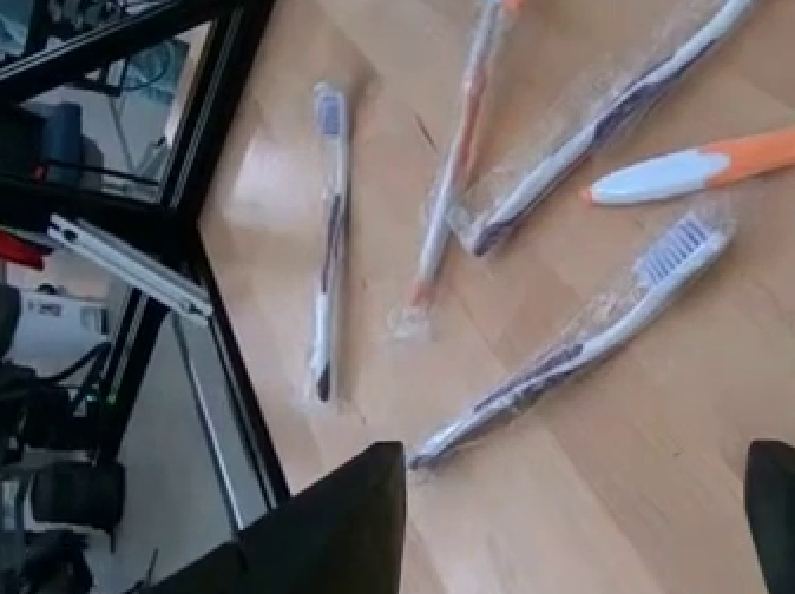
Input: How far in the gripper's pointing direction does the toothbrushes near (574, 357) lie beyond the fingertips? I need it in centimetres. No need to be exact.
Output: 16 centimeters
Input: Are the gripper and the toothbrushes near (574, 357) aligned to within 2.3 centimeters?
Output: no
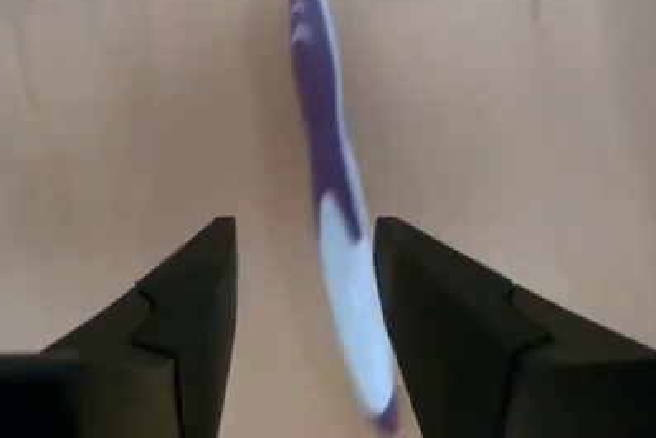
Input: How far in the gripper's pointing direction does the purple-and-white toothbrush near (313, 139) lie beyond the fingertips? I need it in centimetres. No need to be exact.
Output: 3 centimeters
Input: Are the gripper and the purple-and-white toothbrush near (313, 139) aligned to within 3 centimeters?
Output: yes
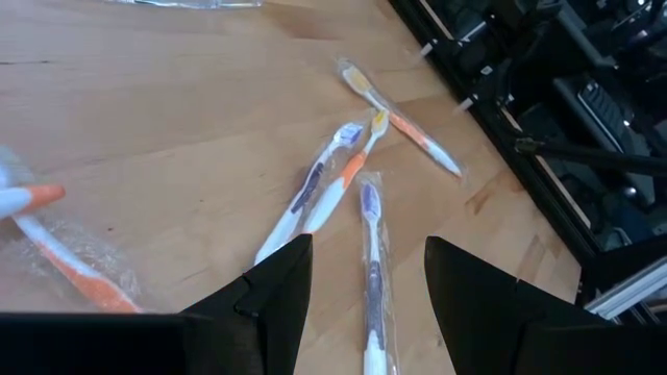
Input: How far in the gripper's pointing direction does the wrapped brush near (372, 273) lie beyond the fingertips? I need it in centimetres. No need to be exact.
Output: 12 centimeters
